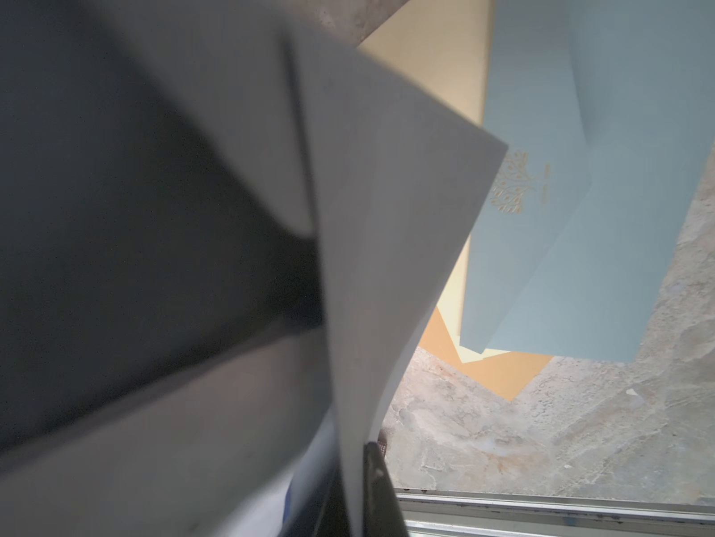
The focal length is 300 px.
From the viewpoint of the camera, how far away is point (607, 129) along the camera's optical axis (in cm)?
17.0

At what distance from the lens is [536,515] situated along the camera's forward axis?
0.282 m

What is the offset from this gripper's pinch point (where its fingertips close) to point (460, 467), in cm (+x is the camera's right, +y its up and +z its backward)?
(10.2, -13.0, -19.8)

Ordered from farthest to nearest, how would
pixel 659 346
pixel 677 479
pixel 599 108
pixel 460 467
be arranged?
1. pixel 460 467
2. pixel 677 479
3. pixel 659 346
4. pixel 599 108

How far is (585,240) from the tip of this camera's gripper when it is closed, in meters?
0.187

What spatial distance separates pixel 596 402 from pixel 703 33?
0.690ft

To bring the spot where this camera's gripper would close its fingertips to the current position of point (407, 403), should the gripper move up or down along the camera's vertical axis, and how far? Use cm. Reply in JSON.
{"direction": "down", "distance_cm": 6.8}

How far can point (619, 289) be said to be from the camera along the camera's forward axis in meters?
0.193

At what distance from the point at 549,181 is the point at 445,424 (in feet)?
0.694

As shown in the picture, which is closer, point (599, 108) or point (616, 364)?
point (599, 108)

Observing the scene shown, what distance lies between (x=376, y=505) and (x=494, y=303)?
0.614ft

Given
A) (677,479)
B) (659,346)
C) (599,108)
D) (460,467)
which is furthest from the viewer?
(460,467)

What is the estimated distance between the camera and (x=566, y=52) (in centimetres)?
16.5

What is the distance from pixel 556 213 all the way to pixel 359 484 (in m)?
0.190

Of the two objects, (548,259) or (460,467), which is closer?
(548,259)

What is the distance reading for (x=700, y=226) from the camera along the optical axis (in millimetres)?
169

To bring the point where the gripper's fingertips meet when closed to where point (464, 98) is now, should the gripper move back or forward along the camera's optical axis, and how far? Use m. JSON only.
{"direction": "forward", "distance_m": 0.096}

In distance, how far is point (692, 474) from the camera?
214 millimetres

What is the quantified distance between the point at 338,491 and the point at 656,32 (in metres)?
0.231

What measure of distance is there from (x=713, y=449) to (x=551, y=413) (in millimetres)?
98

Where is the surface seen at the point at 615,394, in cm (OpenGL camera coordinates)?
(18.8, -8.5, -21.5)

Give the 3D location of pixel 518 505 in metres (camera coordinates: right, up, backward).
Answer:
(0.157, -0.216, -0.283)

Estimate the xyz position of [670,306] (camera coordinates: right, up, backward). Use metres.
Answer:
(0.195, -0.022, -0.186)

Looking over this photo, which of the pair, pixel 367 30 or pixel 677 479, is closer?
pixel 367 30

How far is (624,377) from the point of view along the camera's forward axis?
0.209 meters

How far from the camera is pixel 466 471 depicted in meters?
0.290

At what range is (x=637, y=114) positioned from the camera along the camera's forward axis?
0.164 meters
